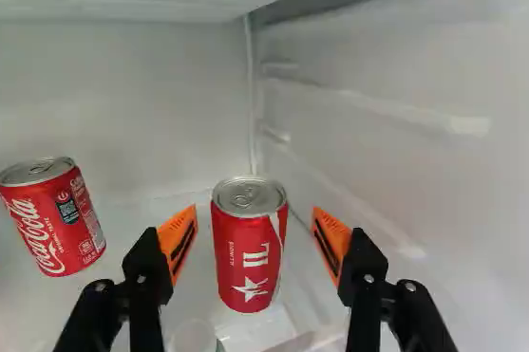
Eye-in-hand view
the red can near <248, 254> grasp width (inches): 2
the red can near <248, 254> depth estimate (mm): 155
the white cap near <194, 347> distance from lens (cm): 19
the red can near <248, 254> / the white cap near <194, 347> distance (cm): 11
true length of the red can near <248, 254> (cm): 11
